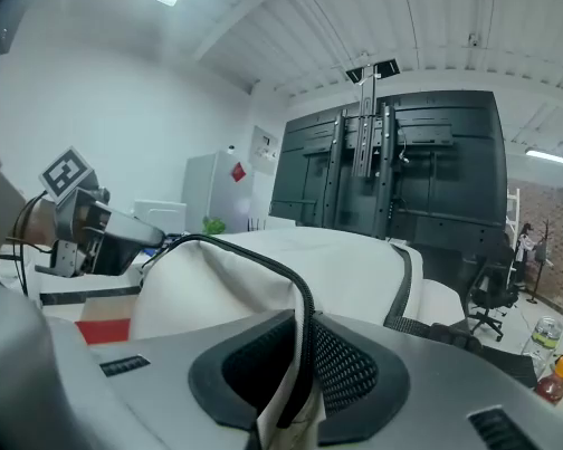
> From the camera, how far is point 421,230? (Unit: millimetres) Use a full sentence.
The estimated depth of point 421,230 from the camera is 482 millimetres.
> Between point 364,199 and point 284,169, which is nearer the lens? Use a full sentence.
Weighing point 284,169 against point 364,199 for camera distance, the nearer is point 364,199.
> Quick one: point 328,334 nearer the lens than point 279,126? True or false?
True
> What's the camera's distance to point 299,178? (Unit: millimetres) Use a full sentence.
The range from the camera to point 299,178 is 953 millimetres.
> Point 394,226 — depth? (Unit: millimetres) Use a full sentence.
Point 394,226 appears at a camera distance of 555 millimetres.
